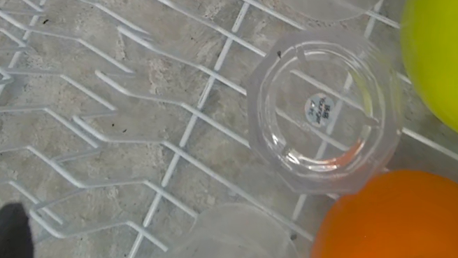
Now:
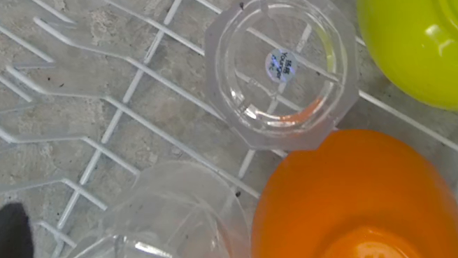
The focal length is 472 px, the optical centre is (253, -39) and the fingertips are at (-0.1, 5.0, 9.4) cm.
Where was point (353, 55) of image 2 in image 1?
[392, 97]
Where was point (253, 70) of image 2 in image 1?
[296, 114]
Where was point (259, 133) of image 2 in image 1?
[302, 177]
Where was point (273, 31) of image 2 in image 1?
[318, 74]
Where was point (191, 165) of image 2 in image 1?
[246, 207]
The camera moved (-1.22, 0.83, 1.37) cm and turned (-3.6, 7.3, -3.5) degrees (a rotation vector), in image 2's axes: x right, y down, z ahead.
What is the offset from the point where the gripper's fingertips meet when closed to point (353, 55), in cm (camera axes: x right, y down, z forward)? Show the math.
In image 1: (392, 97)
Lens distortion: small
Corrected for the turn = (392, 97) rotated by (3.6, -7.3, 3.5) degrees = (320, 68)
Shift in x = 320 − 353 = -33 px
Pixels from centre = 320 − 253 = 67 px
Depth = (focal length × move right − pixels from centre × move ahead) ÷ shift = (472 × (-1.22) − 67 × 1.37) ÷ (-33) = (-575.84 − 91.79) ÷ (-33) = -667.63 ÷ (-33) = 20.2 cm
Right of the camera ≈ 4.3 cm
Down from the camera ≈ 3.8 cm
From the fingertips = (right, down, depth) − fingertips = (4.3, 3.8, 20.2) − (-0.1, 5.0, 9.4) = (4.4, -1.2, 10.8) cm
Between the fingers? no
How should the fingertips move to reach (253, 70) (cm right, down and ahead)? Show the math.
In image 1: (296, 114)
Lens distortion: small
Corrected for the turn = (296, 114) rotated by (3.6, -7.3, 3.5) degrees = (227, 82)
Shift in x = 227 − 253 = -26 px
Pixels from centre = 227 − 253 = -26 px
Depth = (focal length × move right − pixels from centre × move ahead) ÷ shift = (472 × (-1.22) − (-26) × 1.37) ÷ (-26) = (-575.84 − (-35.62)) ÷ (-26) = -540.22 ÷ (-26) = 20.8 cm
Right of the camera ≈ 0.0 cm
Down from the camera ≈ 4.5 cm
From the fingertips = (right, down, depth) − fingertips = (0.0, 4.5, 20.8) − (-0.1, 5.0, 9.4) = (0.1, -0.5, 11.4) cm
Between the fingers? no
